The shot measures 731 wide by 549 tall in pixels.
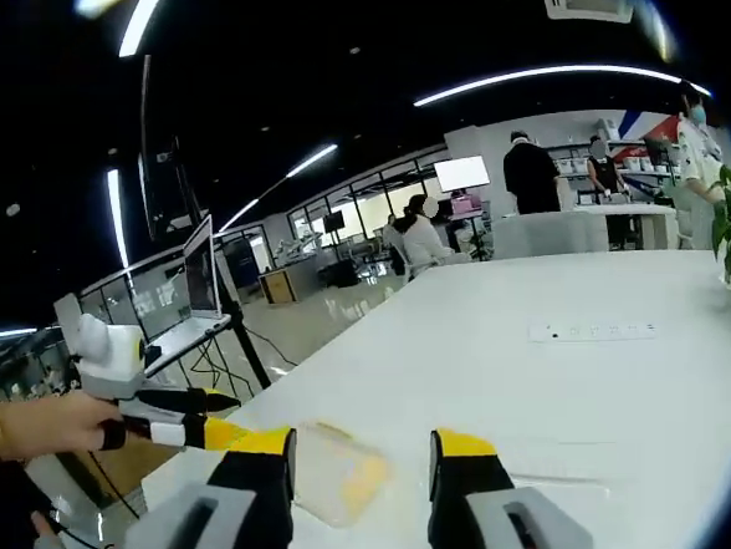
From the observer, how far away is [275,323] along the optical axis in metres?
3.602

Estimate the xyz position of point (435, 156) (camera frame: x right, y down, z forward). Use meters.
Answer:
(1.429, -2.447, 4.843)

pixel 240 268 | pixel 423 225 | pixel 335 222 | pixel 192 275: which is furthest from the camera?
pixel 240 268

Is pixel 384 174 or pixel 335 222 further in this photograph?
pixel 384 174

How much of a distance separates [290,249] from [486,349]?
4948 millimetres

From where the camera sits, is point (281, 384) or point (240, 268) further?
point (240, 268)

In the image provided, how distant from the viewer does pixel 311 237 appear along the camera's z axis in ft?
16.380

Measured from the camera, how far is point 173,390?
19.3 cm

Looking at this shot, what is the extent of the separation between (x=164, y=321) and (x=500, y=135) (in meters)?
7.263

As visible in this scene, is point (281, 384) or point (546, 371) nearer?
point (546, 371)

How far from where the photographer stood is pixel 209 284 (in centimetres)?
52.7

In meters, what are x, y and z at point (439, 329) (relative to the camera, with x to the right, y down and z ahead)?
(0.155, 0.112, 0.523)

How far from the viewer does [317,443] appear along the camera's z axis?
283mm

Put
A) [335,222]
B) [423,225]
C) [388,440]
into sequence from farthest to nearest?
1. [335,222]
2. [423,225]
3. [388,440]

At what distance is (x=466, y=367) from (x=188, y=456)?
0.482 m

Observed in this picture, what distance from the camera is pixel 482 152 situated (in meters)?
4.022

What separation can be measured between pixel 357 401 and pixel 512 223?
87.5 centimetres

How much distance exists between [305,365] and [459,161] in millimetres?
2755

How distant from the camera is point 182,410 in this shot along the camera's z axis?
19.0cm

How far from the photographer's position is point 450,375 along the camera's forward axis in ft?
1.174

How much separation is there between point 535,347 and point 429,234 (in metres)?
1.902

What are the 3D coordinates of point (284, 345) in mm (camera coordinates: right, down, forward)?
(-876, 751, 2637)

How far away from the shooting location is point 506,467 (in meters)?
0.172
